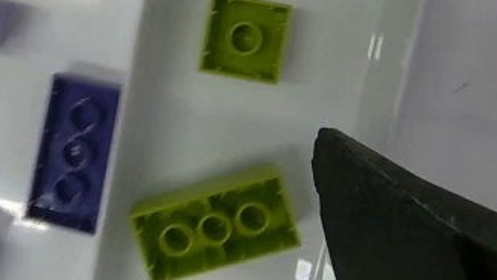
How far would the fingers have to move in a straight line to touch the lime brick @ 218,222? A rough figure will do. Reply in plain English.
The Euclidean distance from the gripper fingertips to the lime brick @ 218,222 is 11 centimeters.

Does the dark purple brick @ 75,151 lie on the left-hand or right-hand side of the gripper? Reply in plain English.
Horizontally, the dark purple brick @ 75,151 is offset from the gripper to the left.

How much more forward travel do the fingers need to be level with the dark purple brick @ 75,151? A rough figure will do. Reply in plain English.
Along where the gripper points, the separation between its tips and the dark purple brick @ 75,151 is 5 centimeters.

